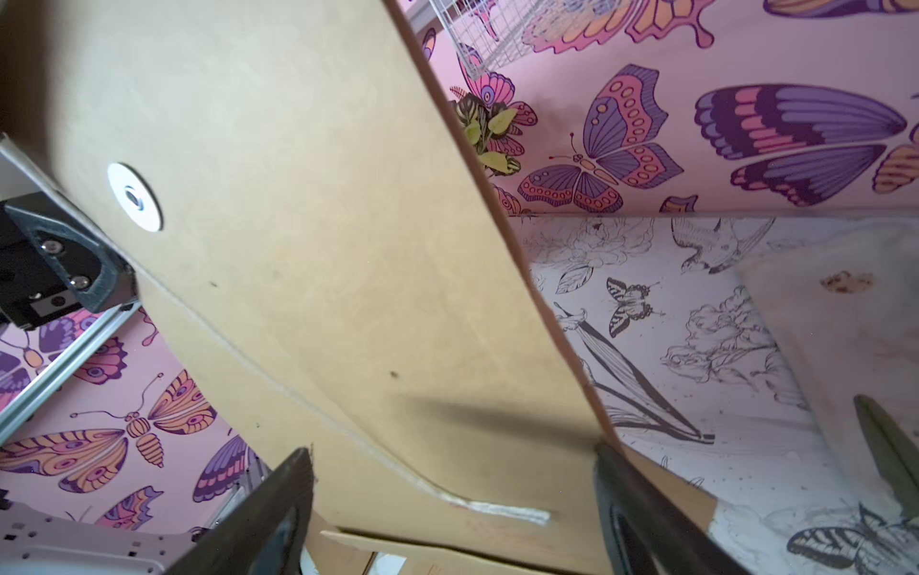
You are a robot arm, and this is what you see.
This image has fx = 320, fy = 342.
Is the bag at pixel (298, 248) to the gripper's left or to its right?
Left.
If we only count the gripper's forward direction, how far is the bag at pixel (298, 248) from the fingertips? (Unit: cm)
~3.5 cm.
Report the bag at pixel (298, 248)'s offset above or below the gripper's aim line in the gripper frame. (Unit: cm)
5.0 cm up.
